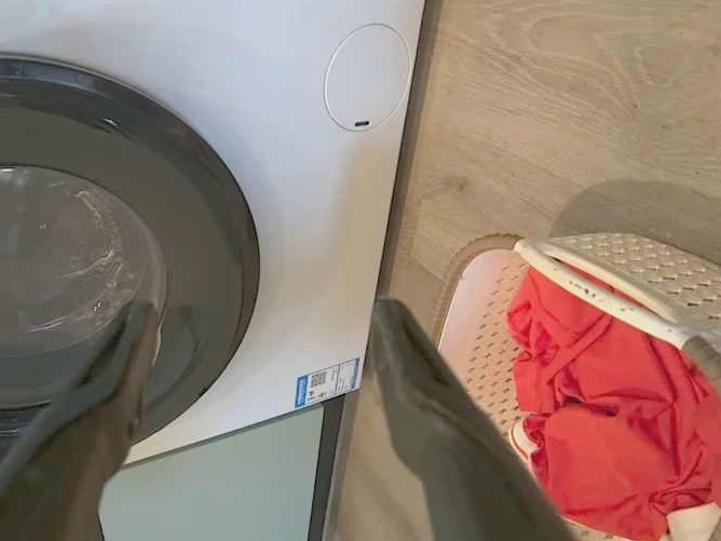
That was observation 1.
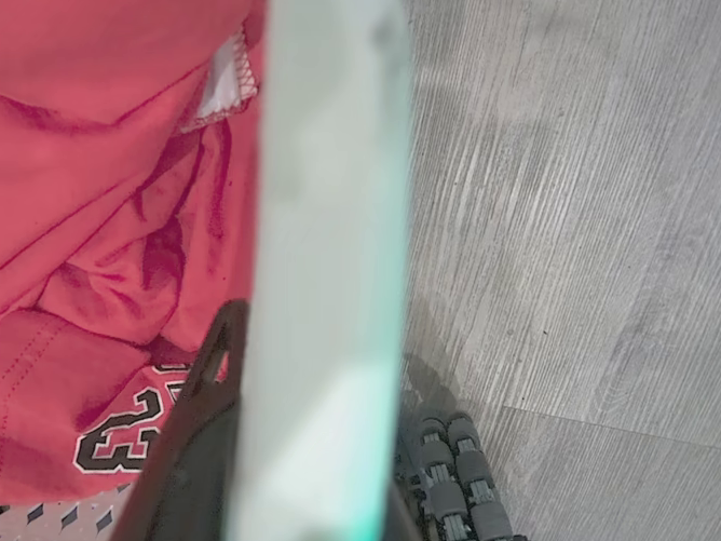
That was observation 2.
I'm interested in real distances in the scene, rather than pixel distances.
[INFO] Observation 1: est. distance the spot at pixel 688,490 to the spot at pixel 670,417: 4.9 cm
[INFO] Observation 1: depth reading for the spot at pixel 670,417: 42.9 cm
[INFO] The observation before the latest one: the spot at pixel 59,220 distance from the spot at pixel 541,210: 48.0 cm
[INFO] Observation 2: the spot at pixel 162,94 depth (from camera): 11.7 cm
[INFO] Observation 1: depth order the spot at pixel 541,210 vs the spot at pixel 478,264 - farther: The spot at pixel 541,210
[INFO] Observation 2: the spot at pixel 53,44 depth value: 9.7 cm
